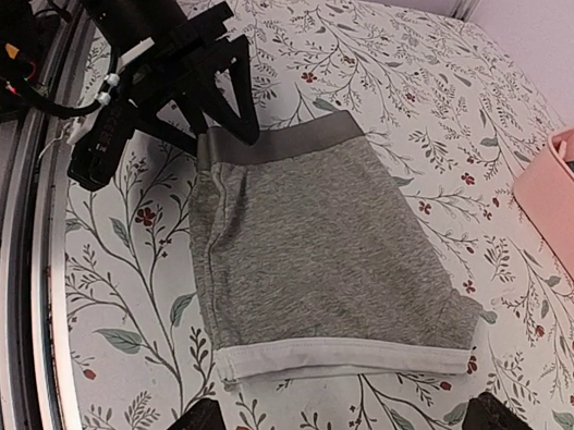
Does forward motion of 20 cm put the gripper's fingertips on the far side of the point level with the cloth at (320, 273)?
Yes.
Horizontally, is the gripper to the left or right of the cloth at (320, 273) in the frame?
right
